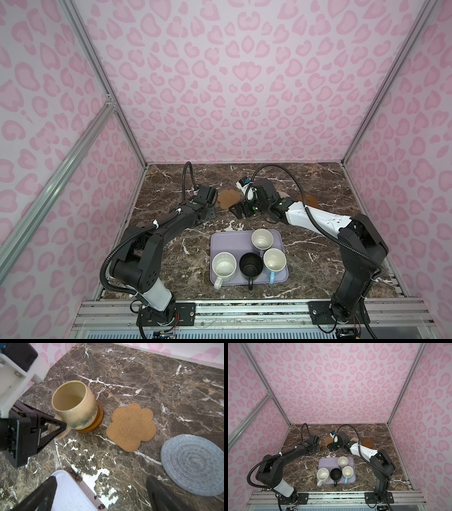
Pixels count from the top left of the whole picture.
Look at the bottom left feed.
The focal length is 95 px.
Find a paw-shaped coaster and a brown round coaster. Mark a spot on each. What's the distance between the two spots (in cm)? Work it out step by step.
Paw-shaped coaster: pixel (131, 427), depth ≈ 24.0 cm
Brown round coaster: pixel (98, 420), depth ≈ 26.5 cm
Gap across the image ≈ 8.6 cm
Depth gap = 26.5 - 24.0 = 2.5 cm
Distance = √(gap across the image² + depth gap²) = √(8.6² + 2.5²) = 9.0 cm
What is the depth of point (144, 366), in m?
0.313
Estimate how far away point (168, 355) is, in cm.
31.3
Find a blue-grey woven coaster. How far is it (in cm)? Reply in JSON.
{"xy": [196, 465], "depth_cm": 18.0}
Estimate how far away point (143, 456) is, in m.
0.214
